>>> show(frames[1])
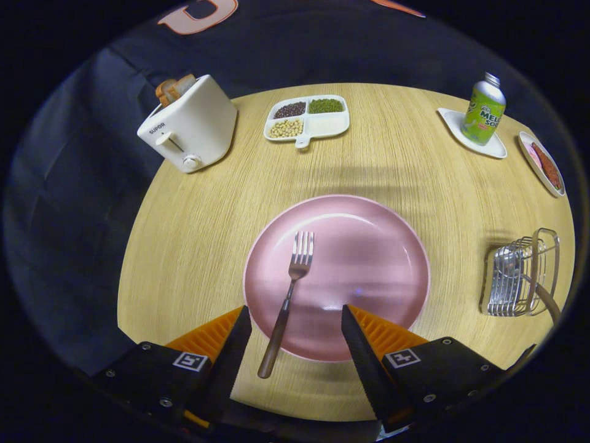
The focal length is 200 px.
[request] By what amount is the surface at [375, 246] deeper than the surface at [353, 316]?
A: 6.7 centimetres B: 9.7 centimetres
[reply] B: 9.7 centimetres
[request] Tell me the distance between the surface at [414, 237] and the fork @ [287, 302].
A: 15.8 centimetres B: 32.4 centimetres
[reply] A: 15.8 centimetres
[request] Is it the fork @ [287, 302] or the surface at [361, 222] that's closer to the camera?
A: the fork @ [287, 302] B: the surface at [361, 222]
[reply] A: the fork @ [287, 302]
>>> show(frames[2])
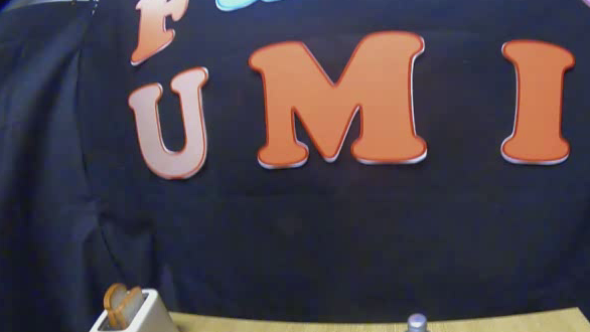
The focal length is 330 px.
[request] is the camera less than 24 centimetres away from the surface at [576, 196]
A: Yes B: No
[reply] B: No
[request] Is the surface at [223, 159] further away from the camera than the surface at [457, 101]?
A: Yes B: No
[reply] A: Yes
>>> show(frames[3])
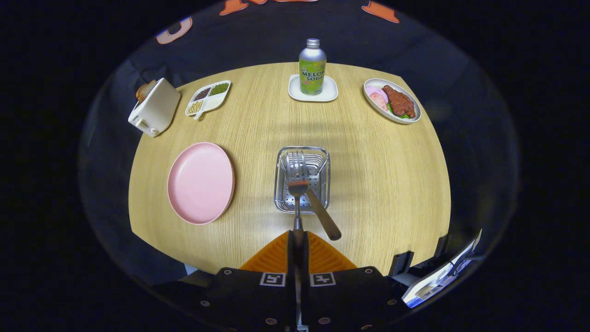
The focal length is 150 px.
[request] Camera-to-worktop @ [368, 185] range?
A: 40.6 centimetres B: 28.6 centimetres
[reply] B: 28.6 centimetres
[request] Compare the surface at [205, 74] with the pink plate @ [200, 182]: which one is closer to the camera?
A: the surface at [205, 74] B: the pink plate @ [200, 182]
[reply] B: the pink plate @ [200, 182]
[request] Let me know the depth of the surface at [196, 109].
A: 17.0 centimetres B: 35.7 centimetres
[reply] B: 35.7 centimetres
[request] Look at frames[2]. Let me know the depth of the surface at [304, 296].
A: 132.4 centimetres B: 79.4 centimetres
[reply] B: 79.4 centimetres
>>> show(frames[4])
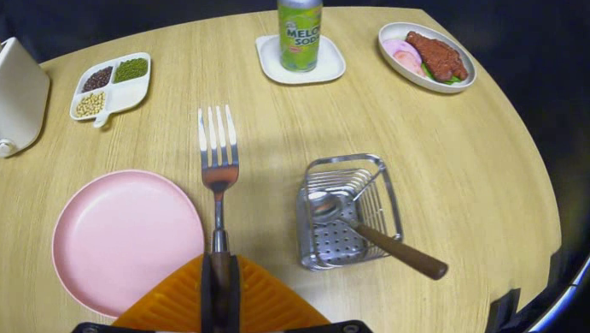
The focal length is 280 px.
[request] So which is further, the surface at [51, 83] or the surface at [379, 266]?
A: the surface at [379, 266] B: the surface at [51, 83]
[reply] B: the surface at [51, 83]
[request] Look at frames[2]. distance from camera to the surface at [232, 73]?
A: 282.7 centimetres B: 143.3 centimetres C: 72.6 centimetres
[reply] C: 72.6 centimetres
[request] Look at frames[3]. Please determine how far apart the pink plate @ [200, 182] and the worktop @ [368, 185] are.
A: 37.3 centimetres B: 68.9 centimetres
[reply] A: 37.3 centimetres
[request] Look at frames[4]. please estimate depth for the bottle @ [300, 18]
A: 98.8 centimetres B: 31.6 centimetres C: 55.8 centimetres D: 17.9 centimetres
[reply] B: 31.6 centimetres
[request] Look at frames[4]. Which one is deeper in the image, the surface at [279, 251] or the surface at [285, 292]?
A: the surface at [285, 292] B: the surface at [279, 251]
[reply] B: the surface at [279, 251]
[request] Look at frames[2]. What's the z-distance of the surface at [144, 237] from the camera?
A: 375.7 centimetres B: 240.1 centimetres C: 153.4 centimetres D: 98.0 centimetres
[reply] D: 98.0 centimetres
